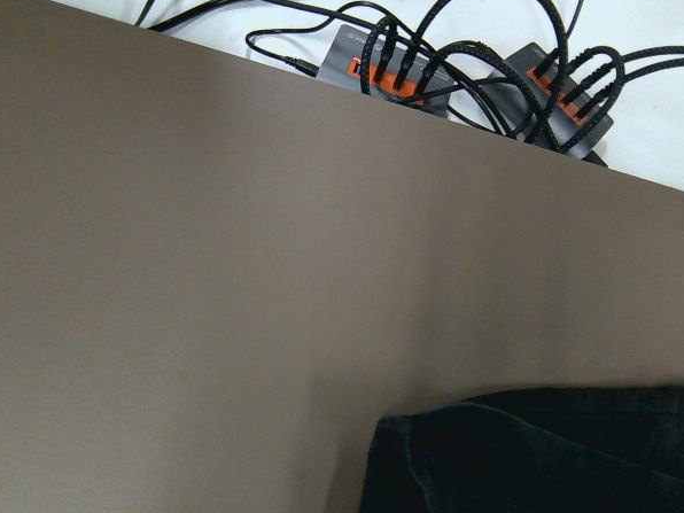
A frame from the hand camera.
- From the camera's point of view, is point (269,483) more than 40 centimetres away? Reply YES or NO.
- NO
- From the camera's point of view, is point (259,135) more than 50 centimetres away? Reply YES or NO.
- NO
- From the camera's point of view, is point (245,374) more than 40 centimetres away? Reply YES or NO.
- NO
